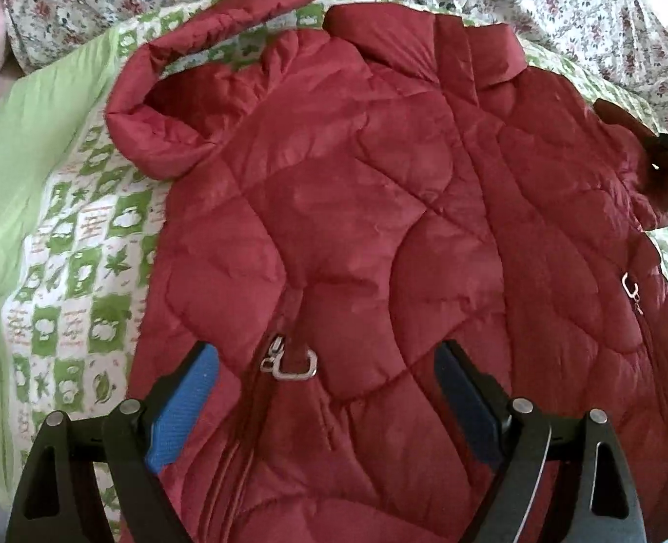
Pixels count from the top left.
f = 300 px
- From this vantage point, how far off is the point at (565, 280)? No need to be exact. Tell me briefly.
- Close to 7 inches.
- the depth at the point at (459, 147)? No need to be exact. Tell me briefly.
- Close to 9 inches.
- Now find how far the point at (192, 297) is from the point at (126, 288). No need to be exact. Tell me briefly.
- Around 3 inches, point to point.
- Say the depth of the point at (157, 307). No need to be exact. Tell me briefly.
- Looks like 6 inches.
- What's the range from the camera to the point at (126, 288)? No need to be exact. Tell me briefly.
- About 7 inches from the camera.
